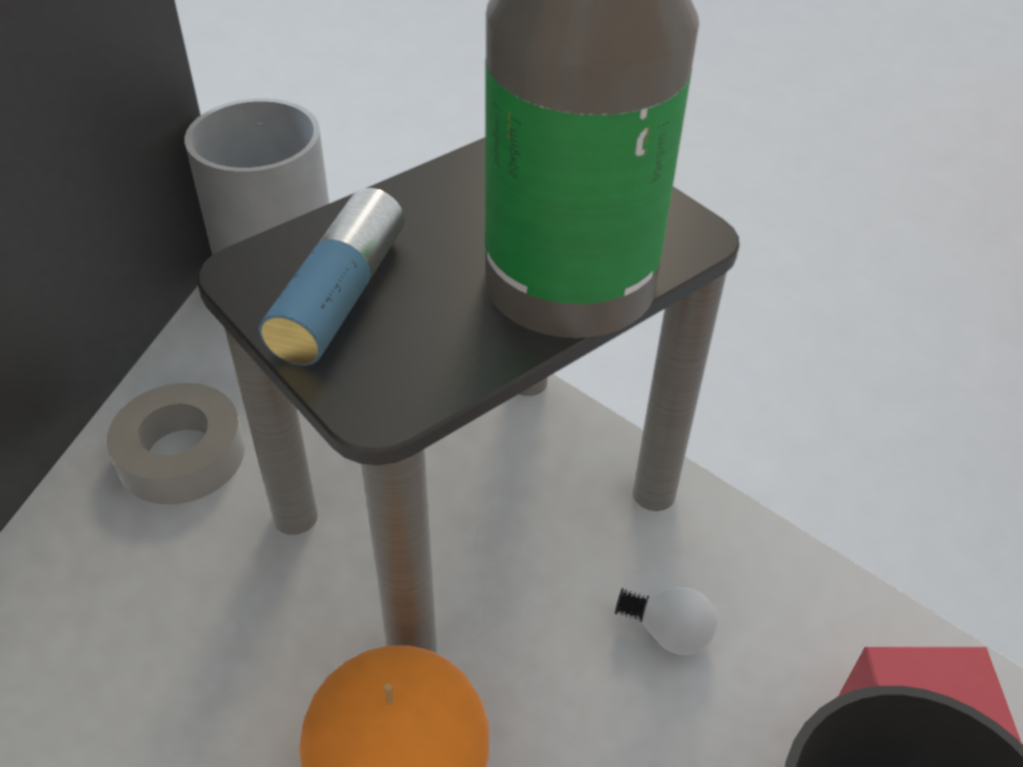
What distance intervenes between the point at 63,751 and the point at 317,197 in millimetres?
289

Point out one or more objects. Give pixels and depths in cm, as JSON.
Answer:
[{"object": "bulb", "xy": [672, 617], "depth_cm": 40.4}, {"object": "battery", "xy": [332, 278], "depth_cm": 32.2}]

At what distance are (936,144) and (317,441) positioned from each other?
181.9cm

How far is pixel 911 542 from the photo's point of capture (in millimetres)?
1324

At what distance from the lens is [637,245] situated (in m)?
0.313

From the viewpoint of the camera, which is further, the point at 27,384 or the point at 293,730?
the point at 27,384

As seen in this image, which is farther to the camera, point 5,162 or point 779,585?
point 779,585

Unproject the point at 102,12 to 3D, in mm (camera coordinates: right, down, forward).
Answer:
(-178, -162, 441)

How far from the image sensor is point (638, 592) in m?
0.440

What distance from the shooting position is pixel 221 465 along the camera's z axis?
1.534 ft

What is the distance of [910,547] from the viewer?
1.318 meters

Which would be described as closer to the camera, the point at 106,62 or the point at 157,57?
the point at 106,62

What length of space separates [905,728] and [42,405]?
0.381 m

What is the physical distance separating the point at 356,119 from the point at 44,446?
1.625 meters

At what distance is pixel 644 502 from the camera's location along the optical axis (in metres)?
0.469

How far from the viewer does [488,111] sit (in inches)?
11.74

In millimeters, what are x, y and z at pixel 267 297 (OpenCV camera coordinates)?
(-83, -29, 344)

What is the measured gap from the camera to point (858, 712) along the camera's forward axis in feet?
0.999
